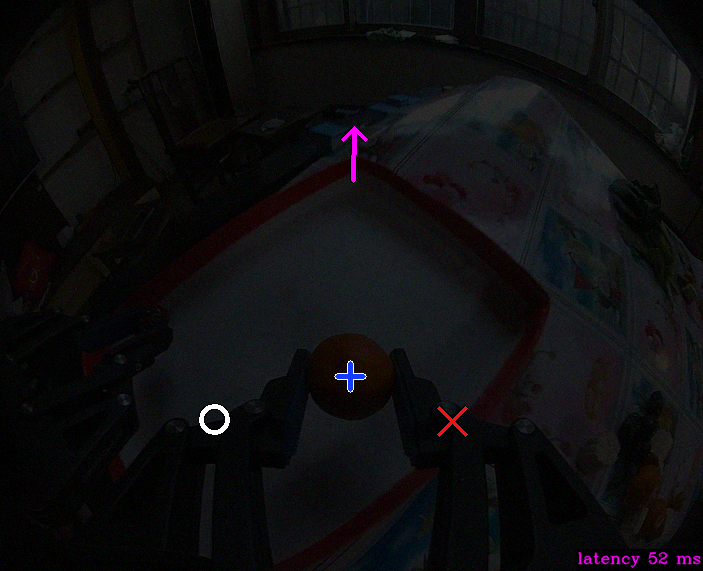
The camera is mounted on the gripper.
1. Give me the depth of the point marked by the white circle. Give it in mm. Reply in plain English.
I'd estimate 139 mm.
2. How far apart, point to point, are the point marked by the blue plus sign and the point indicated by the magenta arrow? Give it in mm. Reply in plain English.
It's about 351 mm.
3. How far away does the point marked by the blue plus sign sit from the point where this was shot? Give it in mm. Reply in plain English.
That's 92 mm.
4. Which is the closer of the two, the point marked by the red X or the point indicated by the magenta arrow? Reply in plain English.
The point marked by the red X, by the look of it.
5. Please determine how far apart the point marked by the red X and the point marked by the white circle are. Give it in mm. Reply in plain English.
~141 mm
